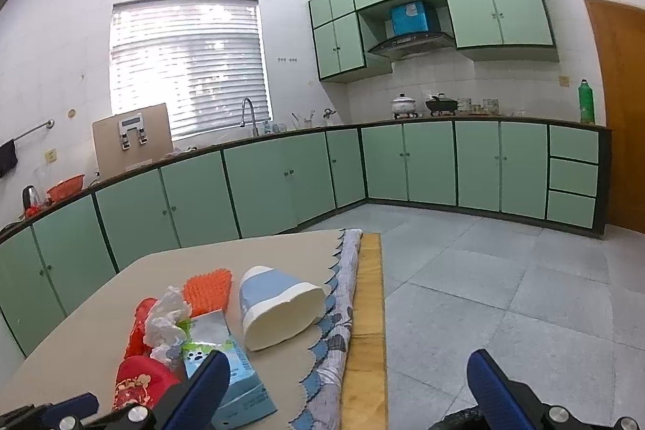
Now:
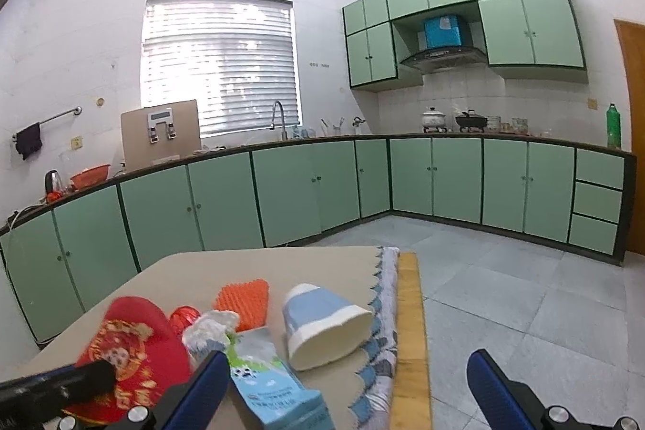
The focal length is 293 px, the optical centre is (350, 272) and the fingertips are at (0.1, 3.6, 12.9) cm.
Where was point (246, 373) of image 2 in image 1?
[197, 357]
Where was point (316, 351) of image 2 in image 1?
[267, 330]
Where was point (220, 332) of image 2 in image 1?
[175, 318]
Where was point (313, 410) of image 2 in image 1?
[249, 391]
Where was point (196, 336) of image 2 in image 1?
[153, 324]
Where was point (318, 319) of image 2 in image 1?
[268, 298]
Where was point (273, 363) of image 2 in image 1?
[225, 345]
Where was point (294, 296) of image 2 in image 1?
[248, 278]
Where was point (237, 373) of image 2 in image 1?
[190, 356]
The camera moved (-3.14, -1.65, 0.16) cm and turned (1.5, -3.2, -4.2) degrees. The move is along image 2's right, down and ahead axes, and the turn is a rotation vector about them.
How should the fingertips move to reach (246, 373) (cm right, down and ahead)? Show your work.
Match in image 1: (197, 357)
Lens distortion: too large to triangulate
Depth by eye ≈ 21.9 cm
Right of the camera ≈ -8.5 cm
Down from the camera ≈ 8.3 cm
Offset = (right, down, depth) - fingertips = (-8.5, 8.3, 21.9) - (0.1, 3.6, 12.9) = (-8.6, 4.7, 9.0) cm
Between the fingers? no
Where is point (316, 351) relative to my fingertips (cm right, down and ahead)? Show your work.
Match in image 1: (267, 330)
Lens distortion: too large to triangulate
Depth by eye ≈ 24.5 cm
Right of the camera ≈ -2.9 cm
Down from the camera ≈ 6.8 cm
Offset = (right, down, depth) - fingertips = (-2.9, 6.8, 24.5) - (0.1, 3.6, 12.9) = (-3.0, 3.2, 11.6) cm
Between the fingers? no
